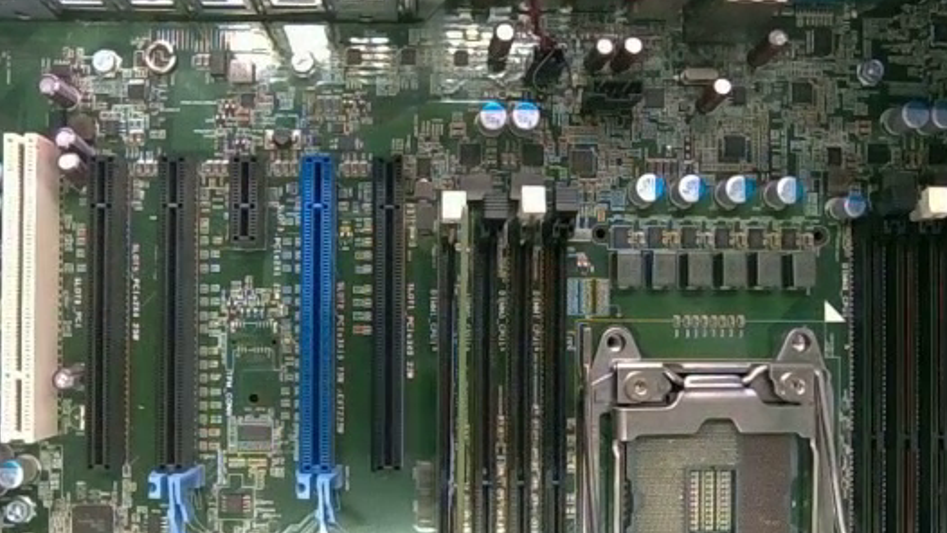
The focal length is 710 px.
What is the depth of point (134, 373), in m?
0.208
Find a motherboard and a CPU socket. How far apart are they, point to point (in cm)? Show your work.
Motherboard: at (323, 308), depth ≈ 20.3 cm
CPU socket: at (710, 478), depth ≈ 20.7 cm
Gap in the image plane ≈ 12.3 cm
Depth gap = 20.7 - 20.3 = 0.4 cm
Total distance = √(gap in the image plane² + depth gap²) = √(12.3² + 0.4²) = 12.3 cm
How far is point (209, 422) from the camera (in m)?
0.208
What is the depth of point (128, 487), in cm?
20.7
